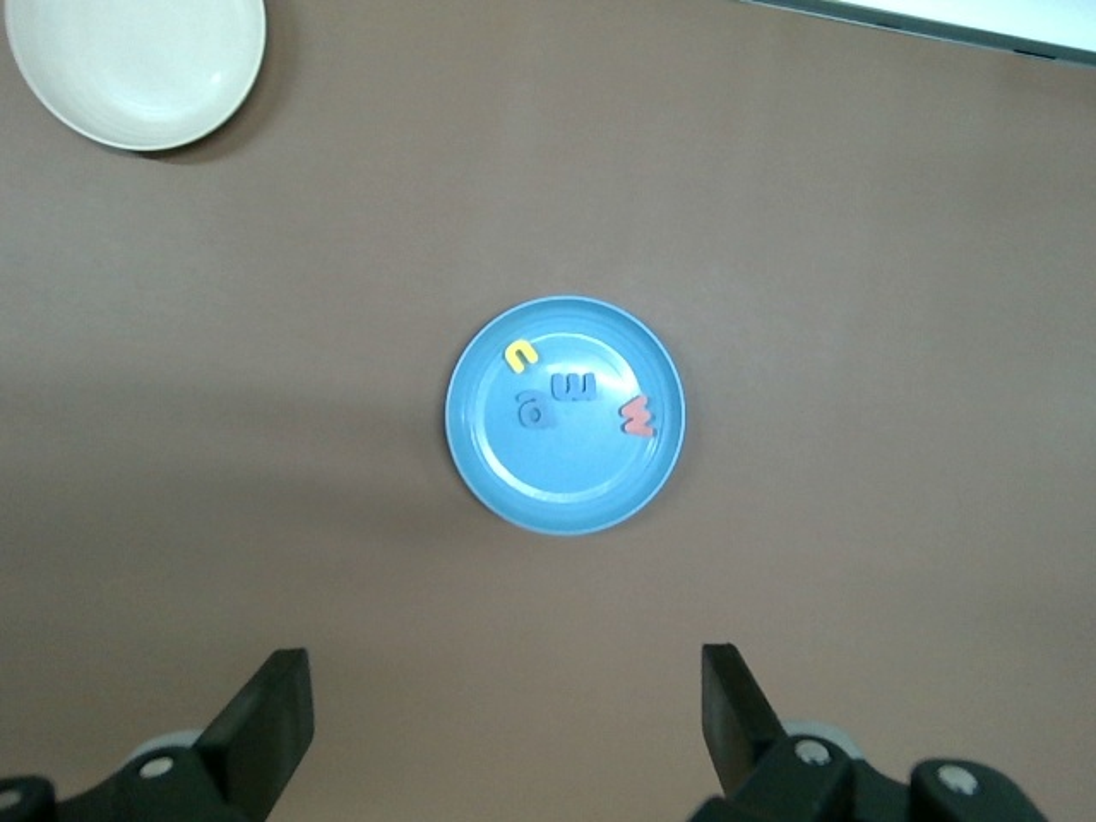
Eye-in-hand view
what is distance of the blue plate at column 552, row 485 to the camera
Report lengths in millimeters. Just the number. 565
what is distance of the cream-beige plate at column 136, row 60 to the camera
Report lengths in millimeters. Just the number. 536
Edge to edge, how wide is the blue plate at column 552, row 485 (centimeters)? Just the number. 19.9
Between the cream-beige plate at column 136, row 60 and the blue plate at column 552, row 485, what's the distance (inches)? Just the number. 19.2
